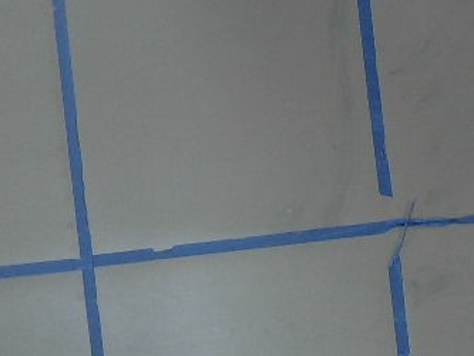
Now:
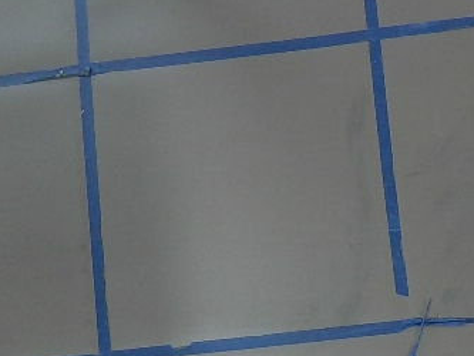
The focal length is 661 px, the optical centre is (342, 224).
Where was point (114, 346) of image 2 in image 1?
[95, 250]
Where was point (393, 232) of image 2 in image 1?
[376, 132]
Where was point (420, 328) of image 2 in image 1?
[404, 228]
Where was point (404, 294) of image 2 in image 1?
[388, 194]
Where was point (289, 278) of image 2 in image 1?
[271, 179]
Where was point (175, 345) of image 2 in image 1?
[157, 248]
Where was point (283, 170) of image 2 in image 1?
[263, 68]
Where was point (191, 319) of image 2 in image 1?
[172, 222]
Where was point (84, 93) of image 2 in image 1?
out of view
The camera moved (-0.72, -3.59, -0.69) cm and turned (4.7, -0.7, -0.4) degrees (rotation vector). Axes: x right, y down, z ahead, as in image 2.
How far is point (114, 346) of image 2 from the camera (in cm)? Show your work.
Same point in image 1: (95, 250)
Lens distortion: small
Corrected for the turn = (95, 250) rotated by (-4.7, 0.7, 0.4) degrees = (102, 303)
Disparity in y = 303 - 346 = -43 px
Pixels from centre = 303 - 224 = 79 px
Depth = (focal length × move down - pixels from centre × move ahead) / disparity = (661 × (-3.59) - 79 × (-0.69)) / (-43) = (-2372.99 - (-54.51)) / (-43) = -2318.48 / (-43) = 53.9 cm
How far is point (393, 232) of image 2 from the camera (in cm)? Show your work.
Same point in image 1: (376, 132)
Lens distortion: small
Corrected for the turn = (376, 132) rotated by (-4.7, 0.7, 0.4) degrees = (384, 187)
Disparity in y = 187 - 232 = -45 px
Pixels from centre = 187 - 224 = -37 px
Depth = (focal length × move down - pixels from centre × move ahead) / disparity = (661 × (-3.59) - (-37) × (-0.69)) / (-45) = (-2372.99 - 25.53) / (-45) = -2398.52 / (-45) = 53.3 cm
